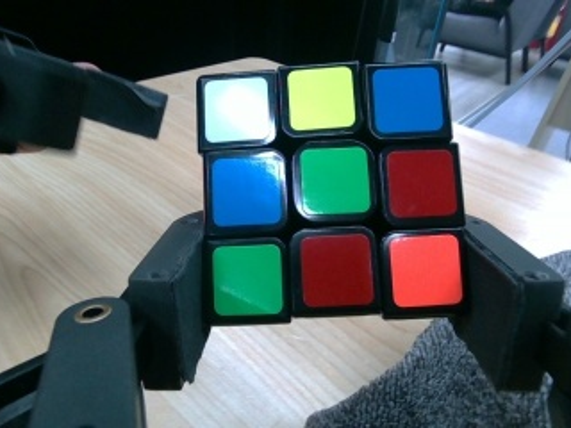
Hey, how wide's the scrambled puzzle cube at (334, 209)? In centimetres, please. about 5.6 centimetres
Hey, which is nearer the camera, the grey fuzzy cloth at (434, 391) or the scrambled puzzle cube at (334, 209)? the scrambled puzzle cube
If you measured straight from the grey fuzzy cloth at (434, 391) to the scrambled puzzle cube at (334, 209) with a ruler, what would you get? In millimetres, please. about 110 millimetres
